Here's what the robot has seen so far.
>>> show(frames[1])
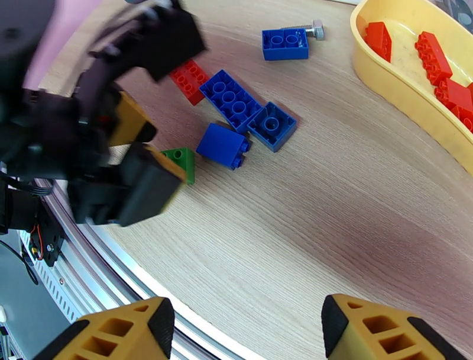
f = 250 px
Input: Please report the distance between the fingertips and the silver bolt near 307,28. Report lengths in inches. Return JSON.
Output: {"value_in": 10.8}
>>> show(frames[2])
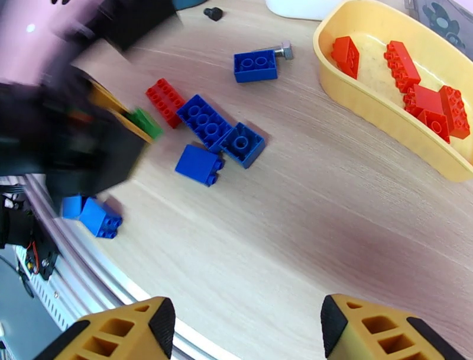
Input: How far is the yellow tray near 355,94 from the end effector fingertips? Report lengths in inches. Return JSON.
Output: {"value_in": 7.8}
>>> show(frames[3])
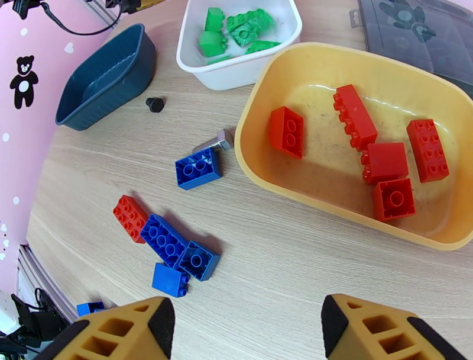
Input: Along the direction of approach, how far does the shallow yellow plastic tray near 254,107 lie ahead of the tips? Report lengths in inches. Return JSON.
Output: {"value_in": 7.0}
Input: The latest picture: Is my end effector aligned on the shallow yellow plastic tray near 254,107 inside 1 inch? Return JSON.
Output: {"value": false}
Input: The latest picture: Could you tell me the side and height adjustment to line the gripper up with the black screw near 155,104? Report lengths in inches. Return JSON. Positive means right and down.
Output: {"right_in": -5.2, "down_in": -1.5}
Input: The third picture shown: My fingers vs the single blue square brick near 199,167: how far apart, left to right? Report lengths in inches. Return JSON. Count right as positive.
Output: {"right_in": -2.0}
